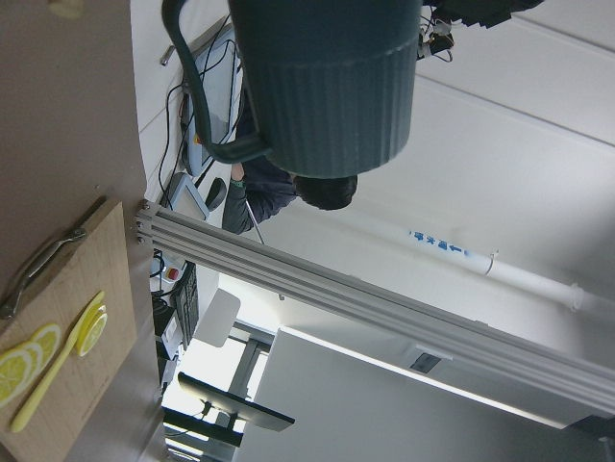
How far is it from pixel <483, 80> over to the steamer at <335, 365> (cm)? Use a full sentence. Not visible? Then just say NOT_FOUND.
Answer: NOT_FOUND
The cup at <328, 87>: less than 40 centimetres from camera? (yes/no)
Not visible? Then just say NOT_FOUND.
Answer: yes
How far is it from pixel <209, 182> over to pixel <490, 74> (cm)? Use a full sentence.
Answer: From pixel <209, 182> to pixel <490, 74> it is 165.3 centimetres.
